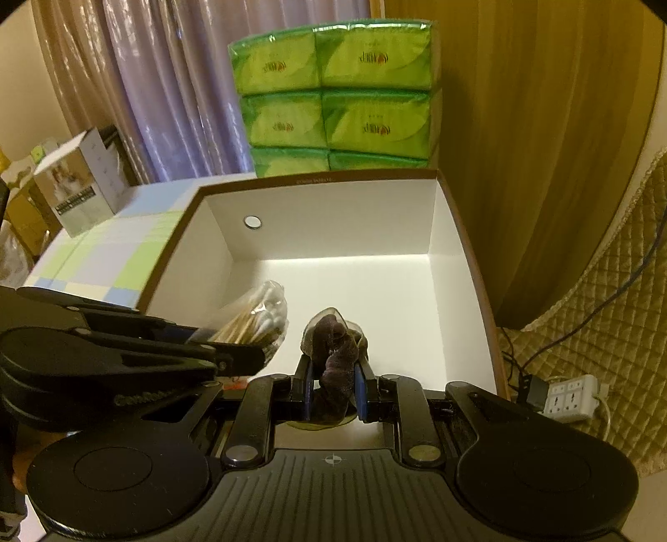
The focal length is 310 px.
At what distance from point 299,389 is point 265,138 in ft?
1.302

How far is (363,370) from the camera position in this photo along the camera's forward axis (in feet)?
0.357

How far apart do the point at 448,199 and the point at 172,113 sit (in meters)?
1.436

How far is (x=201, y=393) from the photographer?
81 millimetres

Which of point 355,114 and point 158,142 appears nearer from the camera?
point 355,114

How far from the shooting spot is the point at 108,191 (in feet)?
1.647

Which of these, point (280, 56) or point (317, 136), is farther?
point (317, 136)

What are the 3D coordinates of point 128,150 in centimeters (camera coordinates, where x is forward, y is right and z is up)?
(127.5, -107.4, 73.9)

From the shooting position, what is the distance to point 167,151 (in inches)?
52.33

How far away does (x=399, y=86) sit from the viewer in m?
0.280

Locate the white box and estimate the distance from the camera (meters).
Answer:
(452, 259), 0.245 meters

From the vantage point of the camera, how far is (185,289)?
264 mm

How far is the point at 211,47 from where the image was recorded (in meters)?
0.926

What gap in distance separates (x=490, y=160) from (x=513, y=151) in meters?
0.046

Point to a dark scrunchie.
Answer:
(334, 355)

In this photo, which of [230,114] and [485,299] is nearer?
[485,299]

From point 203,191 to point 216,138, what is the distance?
3.884ft

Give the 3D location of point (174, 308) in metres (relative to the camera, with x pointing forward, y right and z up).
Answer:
(0.247, -0.136, -0.016)

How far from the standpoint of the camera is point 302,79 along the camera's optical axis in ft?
1.031
